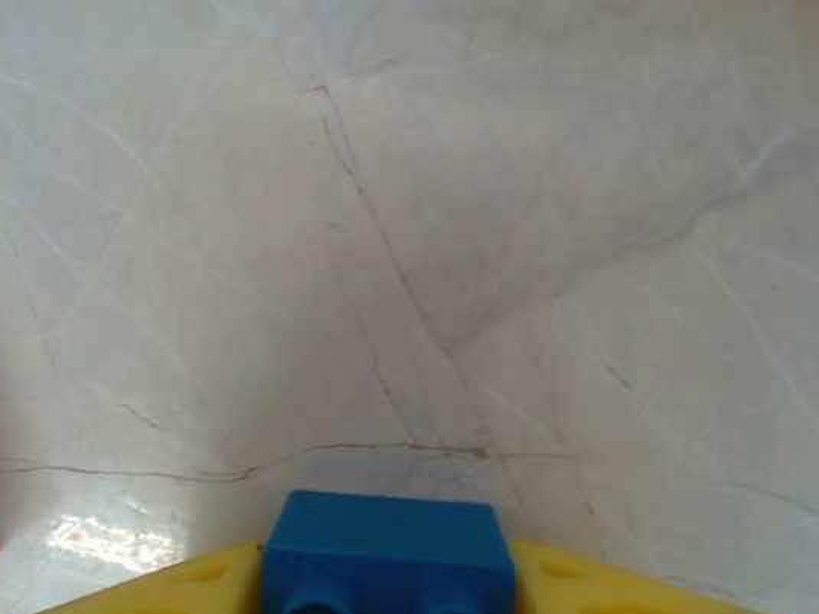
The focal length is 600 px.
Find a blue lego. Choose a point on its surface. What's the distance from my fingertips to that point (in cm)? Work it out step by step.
Where the fingertips would meet: pixel (382, 571), depth ≈ 9.3 cm
Blue lego: pixel (388, 564), depth ≈ 7.3 cm
Ahead = object depth − fingertip depth = 7.3 − 9.3 = -2.0 cm
Right of the fingertips ≈ 0.0 cm
Down from the fingertips ≈ -0.8 cm
Straight-line distance = √(ahead² + right² + down²) = √((-2.0)² + 0.0² + (-0.8)²) = 2.2 cm
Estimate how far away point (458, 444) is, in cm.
9.1
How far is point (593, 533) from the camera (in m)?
0.092
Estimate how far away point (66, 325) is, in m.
0.092
